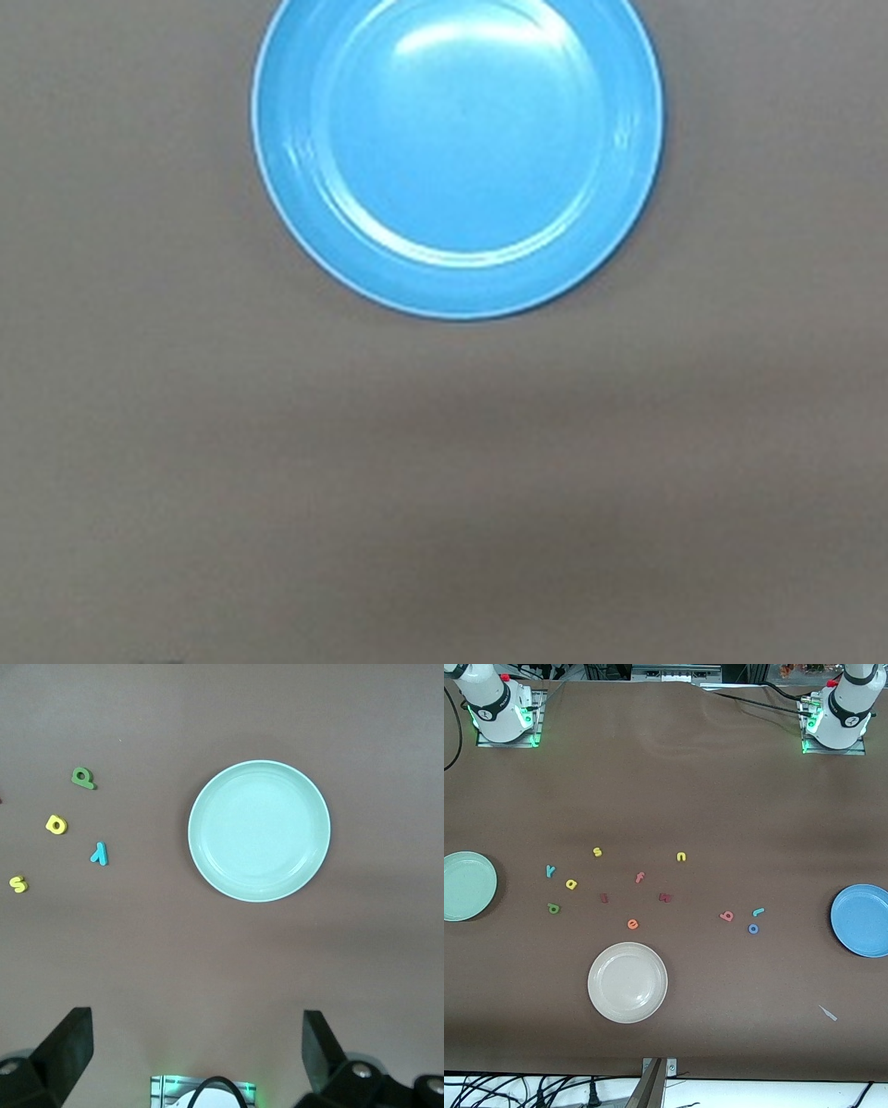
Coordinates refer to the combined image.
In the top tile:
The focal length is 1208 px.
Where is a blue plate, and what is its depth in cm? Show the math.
Location: (454, 113)
Endpoints: (250, 114), (666, 114)
Size in the image = 666 − 250 = 416 px
Physical size ≈ 20.1 cm
Depth = focal length × physical size ÷ size in the image = 1208 × 20.1 ÷ 416 = 58.4 cm
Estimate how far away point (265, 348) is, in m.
0.618
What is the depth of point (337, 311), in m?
0.616
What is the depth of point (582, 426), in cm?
62.5
